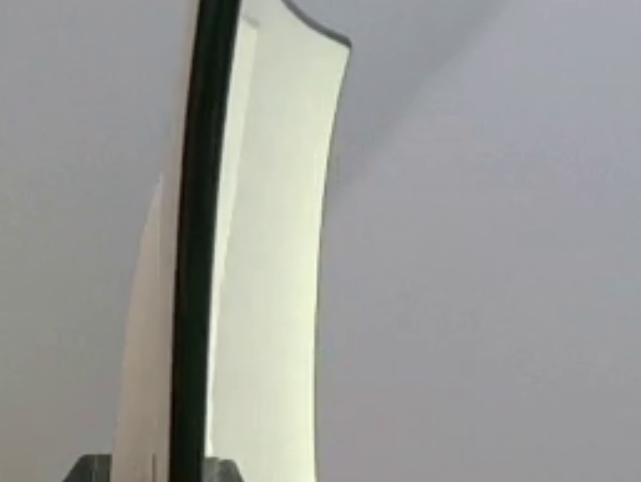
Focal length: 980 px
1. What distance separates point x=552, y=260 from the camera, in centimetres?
It's 74.1 centimetres away.
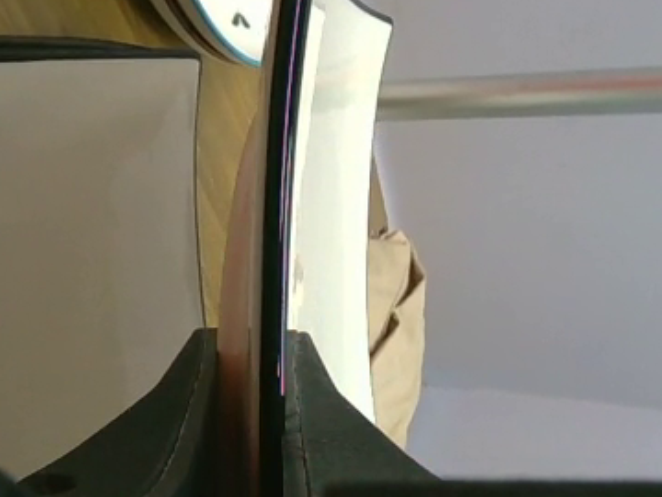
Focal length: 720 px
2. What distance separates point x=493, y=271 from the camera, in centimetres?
It's 77.0 centimetres away.
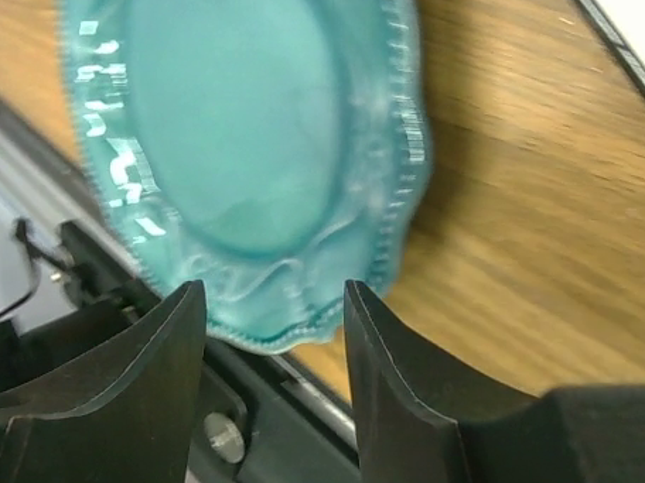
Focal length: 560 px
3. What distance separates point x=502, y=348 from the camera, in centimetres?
It's 17.8 centimetres away.
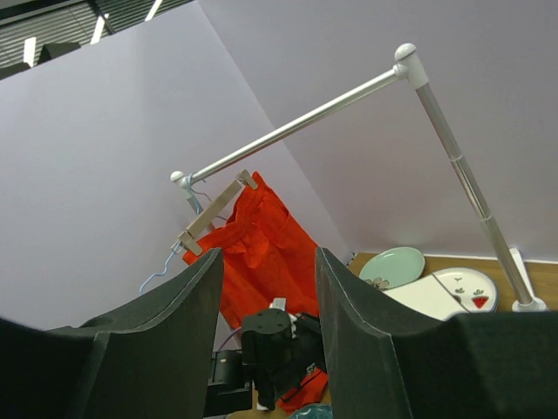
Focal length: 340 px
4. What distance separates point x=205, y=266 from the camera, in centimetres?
It's 12.0 centimetres away.
